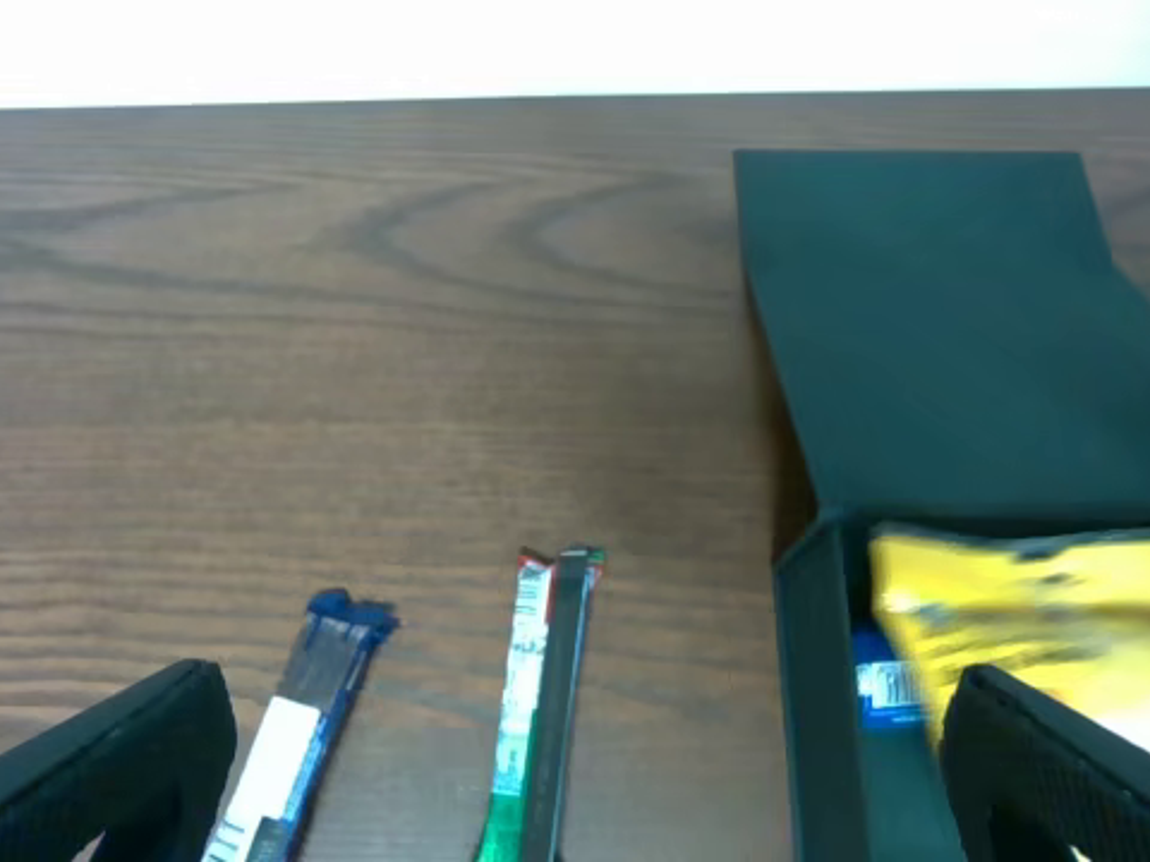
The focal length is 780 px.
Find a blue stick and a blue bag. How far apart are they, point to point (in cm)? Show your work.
Blue stick: pixel (300, 717), depth ≈ 31.0 cm
Blue bag: pixel (890, 690), depth ≈ 29.5 cm
Offset in the image plane ≈ 23.0 cm
Depth offset = 31.0 − 29.5 = 1.5 cm
Distance = √(offset in the image plane² + depth offset²) = √(23.0² + 1.5²) = 23.0 cm
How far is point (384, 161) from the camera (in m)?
0.444
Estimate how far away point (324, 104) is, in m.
0.462
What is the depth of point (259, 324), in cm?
40.4
